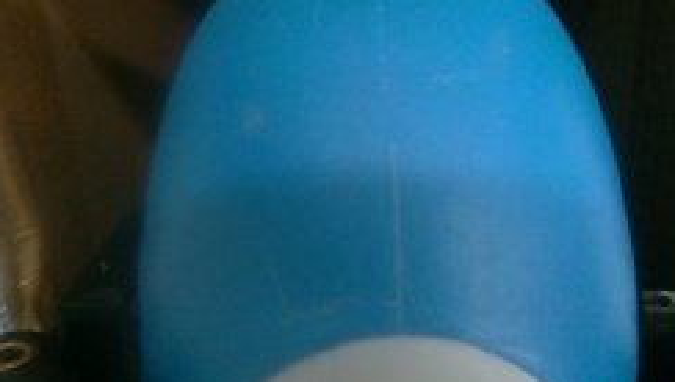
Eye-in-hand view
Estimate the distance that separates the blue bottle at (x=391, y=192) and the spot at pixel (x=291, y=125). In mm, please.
14 mm
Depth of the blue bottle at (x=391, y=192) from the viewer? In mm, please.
70 mm
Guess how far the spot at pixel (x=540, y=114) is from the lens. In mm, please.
77 mm
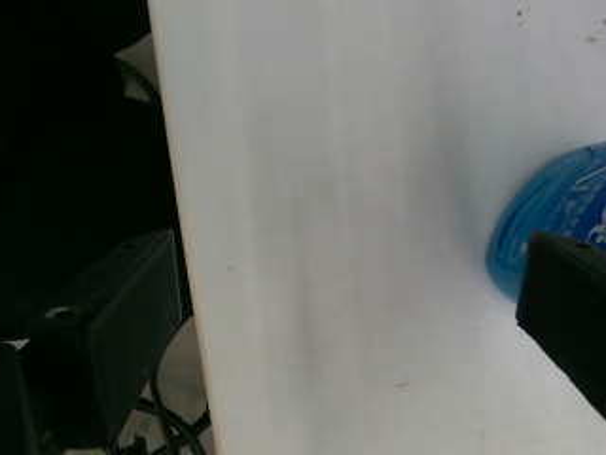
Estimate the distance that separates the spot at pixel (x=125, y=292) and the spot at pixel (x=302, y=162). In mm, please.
148 mm
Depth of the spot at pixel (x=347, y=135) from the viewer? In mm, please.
211 mm
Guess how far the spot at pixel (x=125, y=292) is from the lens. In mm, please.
74 mm
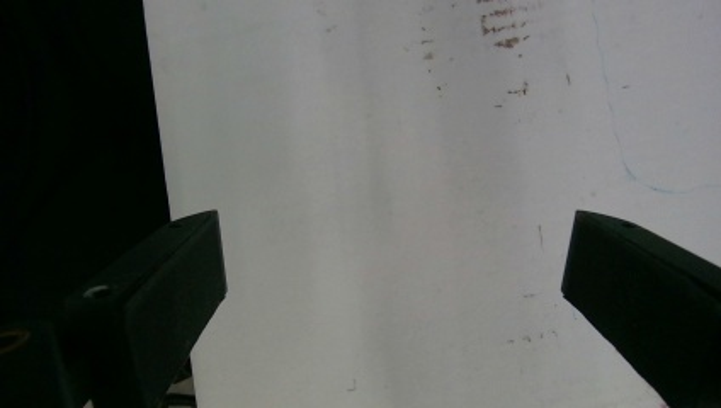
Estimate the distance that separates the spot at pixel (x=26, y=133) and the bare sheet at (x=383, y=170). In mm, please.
310 mm
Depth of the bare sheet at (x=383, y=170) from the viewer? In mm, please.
243 mm
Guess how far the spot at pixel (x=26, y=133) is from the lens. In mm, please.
313 mm
